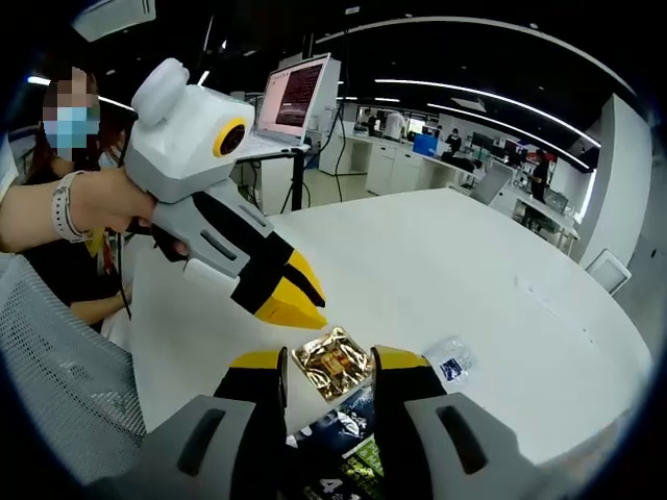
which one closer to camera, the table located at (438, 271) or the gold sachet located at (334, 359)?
gold sachet
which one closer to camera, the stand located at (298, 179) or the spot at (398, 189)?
stand located at (298, 179)
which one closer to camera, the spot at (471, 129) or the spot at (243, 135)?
spot at (243, 135)
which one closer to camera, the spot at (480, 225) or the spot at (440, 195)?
spot at (480, 225)
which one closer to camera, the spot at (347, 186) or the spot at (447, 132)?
spot at (347, 186)
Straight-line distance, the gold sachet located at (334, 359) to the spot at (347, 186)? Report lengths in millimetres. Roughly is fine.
3101
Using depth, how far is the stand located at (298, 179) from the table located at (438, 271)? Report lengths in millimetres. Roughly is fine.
519
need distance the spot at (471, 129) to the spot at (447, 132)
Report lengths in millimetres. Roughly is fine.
681
